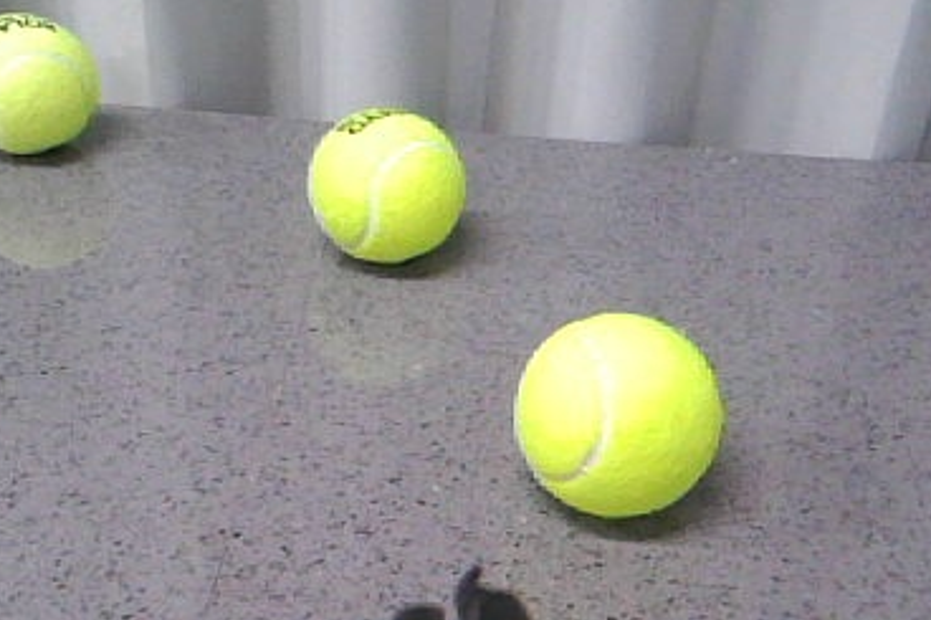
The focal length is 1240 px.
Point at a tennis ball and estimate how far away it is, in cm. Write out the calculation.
Position in the image: (616, 411)
Endpoints: (517, 437), (717, 393)
Apparent size = √((717 - 517)² + (437 - 393)²) = 205 px
Real size ≈ 6.5 cm
Distance from the camera = focal length × real size / apparent size = 1240 × 6.5 / 205 = 39.3 cm
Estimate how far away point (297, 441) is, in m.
0.439
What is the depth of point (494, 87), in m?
0.691
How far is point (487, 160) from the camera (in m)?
0.650
